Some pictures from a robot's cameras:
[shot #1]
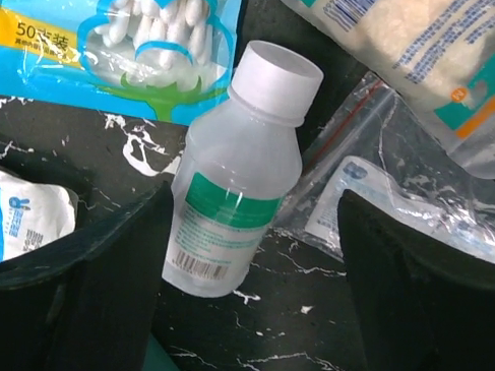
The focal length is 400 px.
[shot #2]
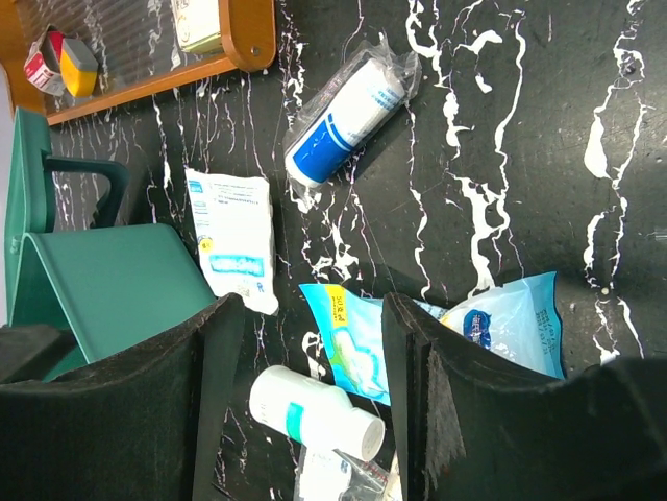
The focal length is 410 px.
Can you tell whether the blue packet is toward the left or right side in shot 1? left
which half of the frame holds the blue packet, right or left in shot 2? right
